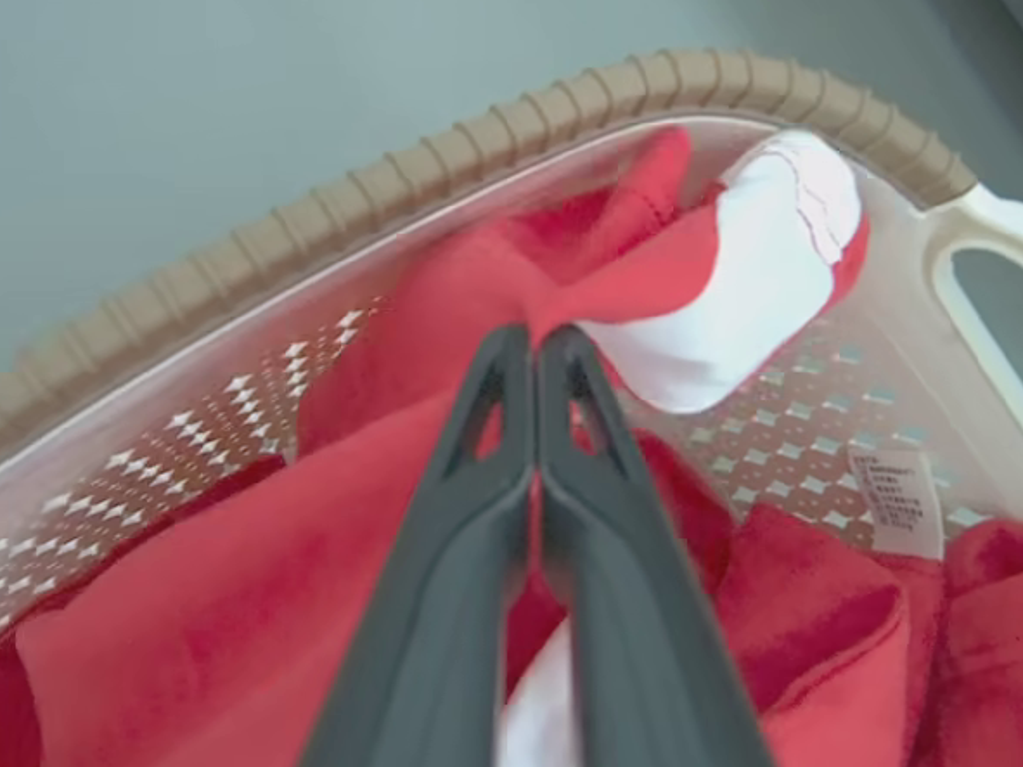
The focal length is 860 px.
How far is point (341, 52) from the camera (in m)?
0.231
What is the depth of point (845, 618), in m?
0.151
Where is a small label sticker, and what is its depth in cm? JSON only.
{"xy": [897, 494], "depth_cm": 16.9}
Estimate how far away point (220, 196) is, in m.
0.211
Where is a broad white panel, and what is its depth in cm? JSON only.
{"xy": [767, 262], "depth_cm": 12.3}
